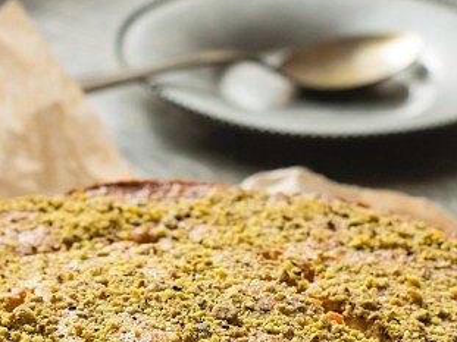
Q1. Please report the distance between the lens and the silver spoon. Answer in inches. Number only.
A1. 41.8

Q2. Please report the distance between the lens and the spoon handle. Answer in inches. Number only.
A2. 41.3

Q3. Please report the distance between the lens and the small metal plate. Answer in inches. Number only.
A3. 43.3

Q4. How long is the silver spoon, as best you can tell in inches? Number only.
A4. 4.8

